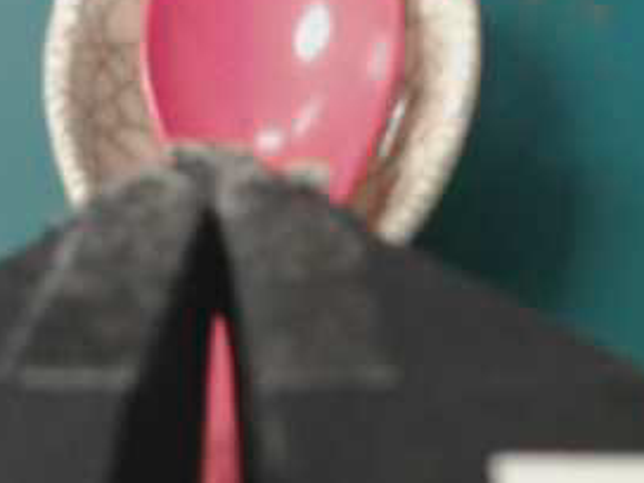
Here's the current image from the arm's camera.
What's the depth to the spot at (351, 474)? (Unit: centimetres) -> 8.1cm
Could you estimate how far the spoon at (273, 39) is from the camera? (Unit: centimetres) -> 22.2cm
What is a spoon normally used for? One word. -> eating
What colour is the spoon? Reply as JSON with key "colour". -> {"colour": "pink"}
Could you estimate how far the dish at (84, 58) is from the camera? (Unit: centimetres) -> 22.1cm
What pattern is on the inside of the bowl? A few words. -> cracked, web-like lines
